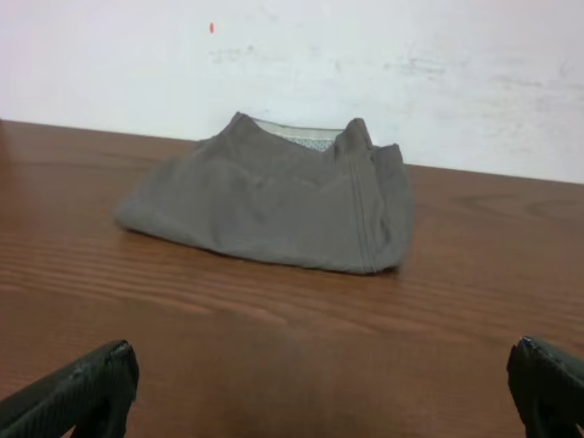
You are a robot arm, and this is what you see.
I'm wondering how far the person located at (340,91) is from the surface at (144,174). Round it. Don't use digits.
can't see any person
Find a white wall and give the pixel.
(419,61)
